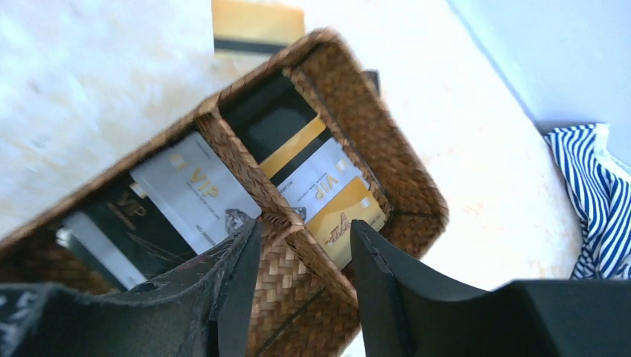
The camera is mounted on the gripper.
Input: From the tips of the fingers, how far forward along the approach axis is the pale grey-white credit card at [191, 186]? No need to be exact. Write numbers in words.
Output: eight centimetres
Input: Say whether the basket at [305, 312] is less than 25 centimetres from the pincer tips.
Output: yes
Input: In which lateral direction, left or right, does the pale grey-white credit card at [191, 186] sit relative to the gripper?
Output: left
